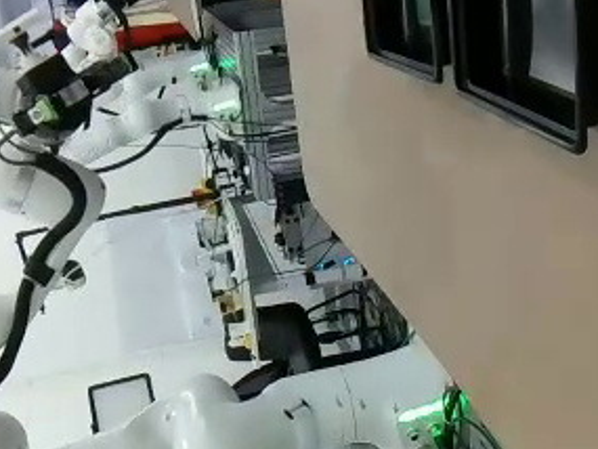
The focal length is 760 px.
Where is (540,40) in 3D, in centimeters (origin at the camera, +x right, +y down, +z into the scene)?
(12.8, -10.1, 38.6)

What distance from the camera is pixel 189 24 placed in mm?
2546

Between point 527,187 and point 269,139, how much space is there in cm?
228.0

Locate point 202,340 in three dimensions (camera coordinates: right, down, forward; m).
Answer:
(-0.378, 0.453, 2.921)

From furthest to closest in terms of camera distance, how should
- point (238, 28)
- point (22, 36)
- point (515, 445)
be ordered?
1. point (238, 28)
2. point (22, 36)
3. point (515, 445)

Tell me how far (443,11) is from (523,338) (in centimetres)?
21.2

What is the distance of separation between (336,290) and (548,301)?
303.3 cm

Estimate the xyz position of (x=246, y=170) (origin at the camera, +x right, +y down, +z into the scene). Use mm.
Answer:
(-196, -204, 2851)

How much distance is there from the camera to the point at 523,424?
0.484m

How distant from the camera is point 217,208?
2.976m

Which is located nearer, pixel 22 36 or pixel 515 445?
pixel 515 445

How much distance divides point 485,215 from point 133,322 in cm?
254.5

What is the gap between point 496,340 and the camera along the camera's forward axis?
1.687ft

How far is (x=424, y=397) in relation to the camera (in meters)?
1.000

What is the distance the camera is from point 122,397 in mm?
1440

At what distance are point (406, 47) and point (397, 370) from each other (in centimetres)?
57.7

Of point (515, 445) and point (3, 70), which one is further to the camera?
point (3, 70)

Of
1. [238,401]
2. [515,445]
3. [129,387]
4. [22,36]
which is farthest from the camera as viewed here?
[129,387]

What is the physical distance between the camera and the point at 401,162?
0.652 m

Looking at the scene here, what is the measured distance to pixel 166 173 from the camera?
11.226 ft

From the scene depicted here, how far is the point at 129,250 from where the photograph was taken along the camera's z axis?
2899 millimetres

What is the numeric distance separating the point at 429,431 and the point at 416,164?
49.8 centimetres

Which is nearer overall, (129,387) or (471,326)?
(471,326)
